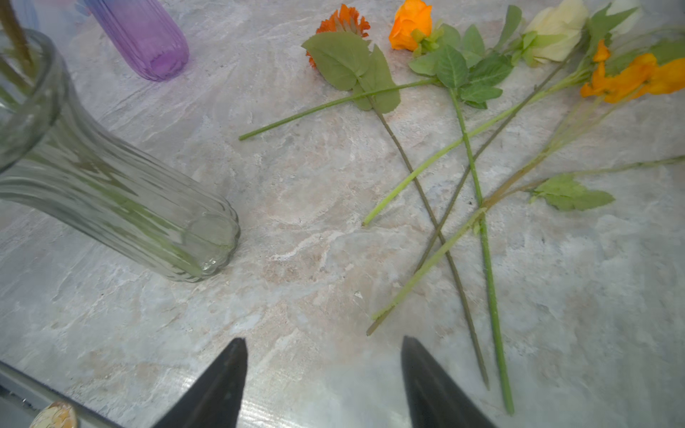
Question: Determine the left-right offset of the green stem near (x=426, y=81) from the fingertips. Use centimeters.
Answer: Right: 15 centimeters

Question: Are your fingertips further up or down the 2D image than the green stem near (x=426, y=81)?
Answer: Down

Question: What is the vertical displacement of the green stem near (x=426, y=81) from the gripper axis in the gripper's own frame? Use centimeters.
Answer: Up: 9 centimeters

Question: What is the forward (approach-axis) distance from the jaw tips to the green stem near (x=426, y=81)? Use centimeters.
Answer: Approx. 35 centimeters

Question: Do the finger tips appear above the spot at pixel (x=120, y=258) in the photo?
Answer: No

